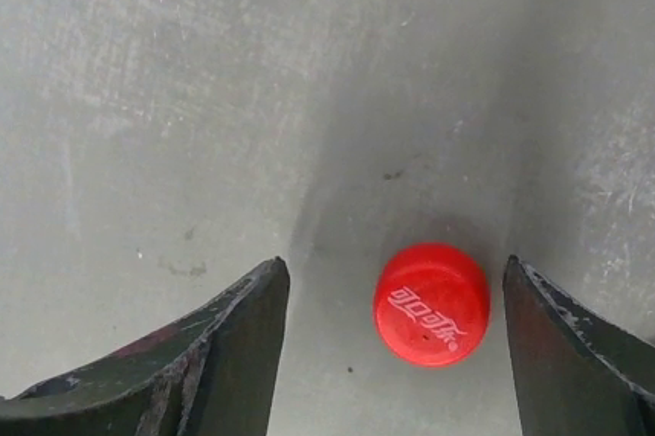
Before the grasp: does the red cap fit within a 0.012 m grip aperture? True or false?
false
